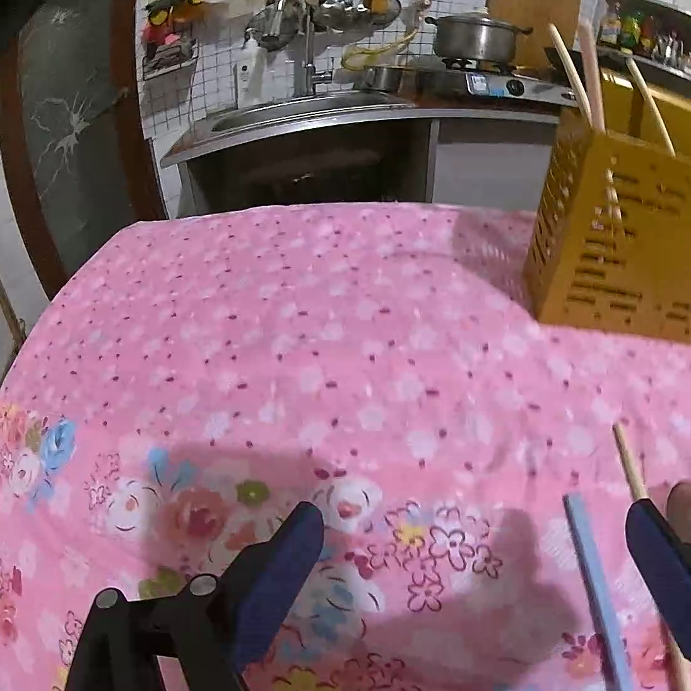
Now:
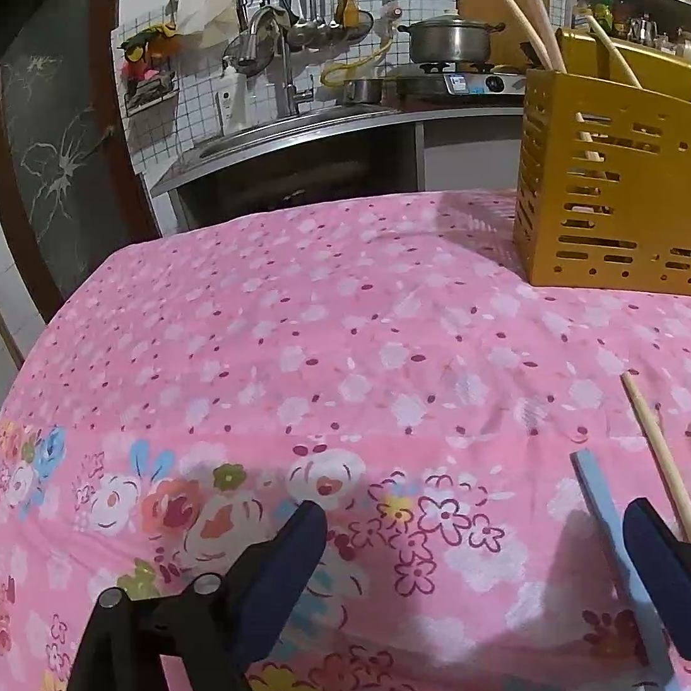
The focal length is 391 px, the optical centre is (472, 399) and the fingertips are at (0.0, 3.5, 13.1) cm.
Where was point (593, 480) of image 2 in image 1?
[580, 522]
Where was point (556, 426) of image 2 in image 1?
[552, 469]
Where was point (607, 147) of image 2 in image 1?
[629, 205]
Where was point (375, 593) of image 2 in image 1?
[390, 609]
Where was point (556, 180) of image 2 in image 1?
[577, 231]
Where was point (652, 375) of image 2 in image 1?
[641, 426]
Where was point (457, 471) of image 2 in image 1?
[464, 505]
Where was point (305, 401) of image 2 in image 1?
[325, 425]
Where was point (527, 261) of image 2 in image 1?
[537, 298]
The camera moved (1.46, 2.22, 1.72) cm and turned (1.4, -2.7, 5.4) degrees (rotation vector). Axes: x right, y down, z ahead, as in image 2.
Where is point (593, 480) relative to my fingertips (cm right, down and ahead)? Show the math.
Same point in image 1: (580, 522)
Lens distortion: too large to triangulate
Depth by eye ≈ 14.3 cm
Right of the camera ≈ 4.7 cm
Down from the camera ≈ 3.1 cm
Offset = (right, down, depth) - fingertips = (4.7, 3.1, 14.3) - (0.0, 3.5, 13.1) = (4.7, -0.4, 1.2) cm
Would closing now pinch that exact spot? maybe
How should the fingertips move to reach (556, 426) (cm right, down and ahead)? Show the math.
Same point in image 1: (552, 469)
Lens distortion: small
With the camera's turn undone = (552, 469) rotated by (-1.4, 2.7, -5.4) degrees = (579, 471)
Parallax in y = 471 - 426 = 45 px
Pixels from centre = 471 - 399 = 72 px
Depth = (focal length * move down - pixels from centre * move ahead) / parallax = (391 * 2.22 - 72 * 1.72) / 45 = (868.02 - 123.84) / 45 = 744.18 / 45 = 16.5 cm
Right of the camera = (x - centre x) * depth / focal length = (556 - 472) * 16.5 / 391 = 3.5 cm
Down from the camera = (y - centre y) * depth / focal length = (426 - 399) * 16.5 / 391 = 1.1 cm
Offset = (right, down, depth) - fingertips = (3.5, 1.1, 16.5) - (0.0, 3.5, 13.1) = (3.5, -2.4, 3.4) cm
Would closing now pinch that exact spot? no
